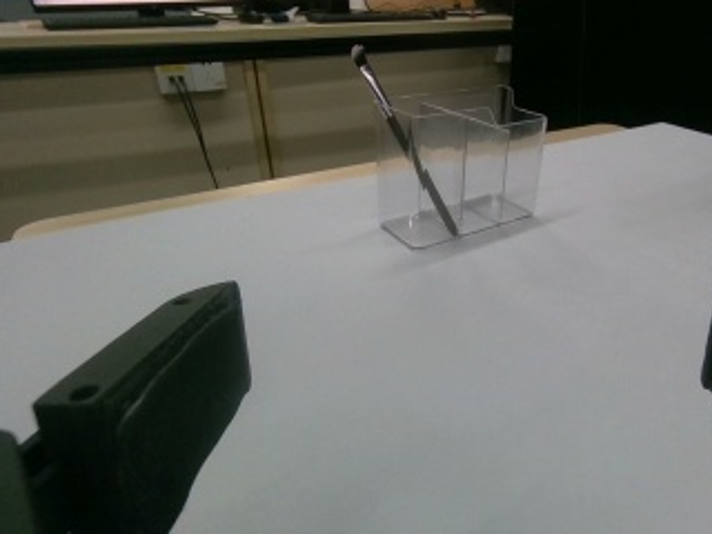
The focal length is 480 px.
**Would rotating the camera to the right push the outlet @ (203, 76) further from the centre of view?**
yes

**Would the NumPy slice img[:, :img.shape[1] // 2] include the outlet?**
yes

